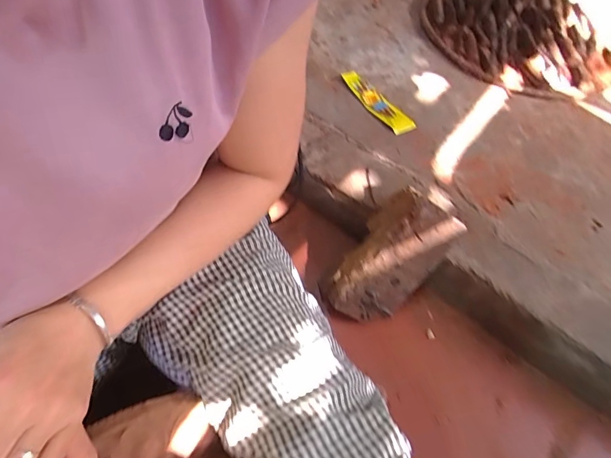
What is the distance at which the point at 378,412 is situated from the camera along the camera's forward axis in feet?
1.166

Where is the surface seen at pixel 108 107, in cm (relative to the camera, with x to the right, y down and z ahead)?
(-9.6, -5.9, 17.3)

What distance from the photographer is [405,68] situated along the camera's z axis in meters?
0.856

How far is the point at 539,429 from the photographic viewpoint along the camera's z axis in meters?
0.565

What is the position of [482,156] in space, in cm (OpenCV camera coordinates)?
(34.9, -14.5, 75.6)

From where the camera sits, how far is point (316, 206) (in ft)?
2.214

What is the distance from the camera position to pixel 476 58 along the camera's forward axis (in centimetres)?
87.1

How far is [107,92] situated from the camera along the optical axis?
17.0cm

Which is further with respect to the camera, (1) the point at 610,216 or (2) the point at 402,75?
(2) the point at 402,75

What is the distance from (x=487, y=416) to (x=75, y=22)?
0.653 m

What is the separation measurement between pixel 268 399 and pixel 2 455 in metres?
0.199

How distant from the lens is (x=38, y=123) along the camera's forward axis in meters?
0.166

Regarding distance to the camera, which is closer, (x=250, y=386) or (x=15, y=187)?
(x=15, y=187)

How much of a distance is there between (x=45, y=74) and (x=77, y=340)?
0.190 m

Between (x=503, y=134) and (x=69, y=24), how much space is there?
0.786 meters

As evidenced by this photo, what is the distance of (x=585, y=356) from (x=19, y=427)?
643mm

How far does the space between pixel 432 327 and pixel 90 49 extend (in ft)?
1.961

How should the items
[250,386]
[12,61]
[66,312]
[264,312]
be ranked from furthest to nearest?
[264,312]
[250,386]
[66,312]
[12,61]

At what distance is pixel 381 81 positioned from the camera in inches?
32.22

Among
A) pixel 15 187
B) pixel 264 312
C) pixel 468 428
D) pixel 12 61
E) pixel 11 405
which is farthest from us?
pixel 468 428

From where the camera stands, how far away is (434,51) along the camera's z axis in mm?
893

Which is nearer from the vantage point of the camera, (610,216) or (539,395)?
(539,395)

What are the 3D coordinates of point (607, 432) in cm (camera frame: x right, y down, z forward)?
(43.3, 29.2, 57.5)
